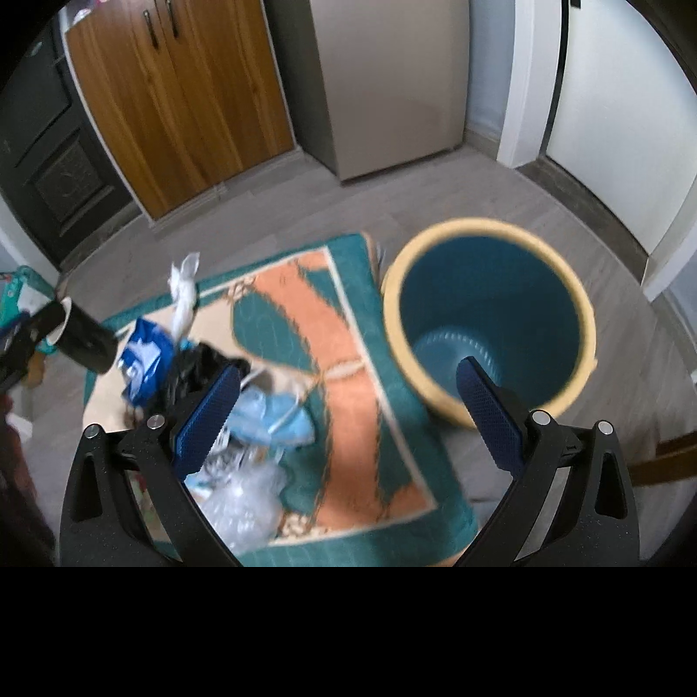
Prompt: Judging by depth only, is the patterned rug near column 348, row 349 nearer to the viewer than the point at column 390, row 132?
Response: yes

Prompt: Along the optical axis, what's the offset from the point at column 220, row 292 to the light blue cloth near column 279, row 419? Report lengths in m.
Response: -0.143 m

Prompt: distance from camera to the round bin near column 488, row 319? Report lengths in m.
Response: 0.422 m

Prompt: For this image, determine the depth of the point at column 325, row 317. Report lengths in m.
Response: 0.297 m

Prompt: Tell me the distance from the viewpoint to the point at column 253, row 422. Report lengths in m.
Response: 0.178 m

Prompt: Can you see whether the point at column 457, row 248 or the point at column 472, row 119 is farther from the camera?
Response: the point at column 472, row 119

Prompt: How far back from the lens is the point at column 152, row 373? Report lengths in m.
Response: 0.211 m

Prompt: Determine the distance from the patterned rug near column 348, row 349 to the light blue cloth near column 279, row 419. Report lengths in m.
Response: 0.105 m

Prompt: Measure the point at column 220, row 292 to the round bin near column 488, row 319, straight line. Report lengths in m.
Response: 0.430 m

